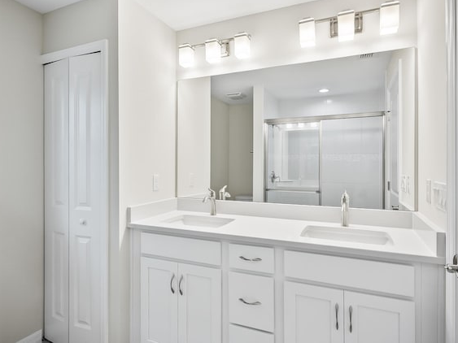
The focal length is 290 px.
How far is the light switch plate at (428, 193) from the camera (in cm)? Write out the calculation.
Edges: (428, 179), (428, 203)
True size ≈ 12.5 cm
Size in pixels = 203 - 179 = 24 px
Distance from the camera = focal length × true size / size in pixels = 290 × 12.5 / 24 = 151.0 cm
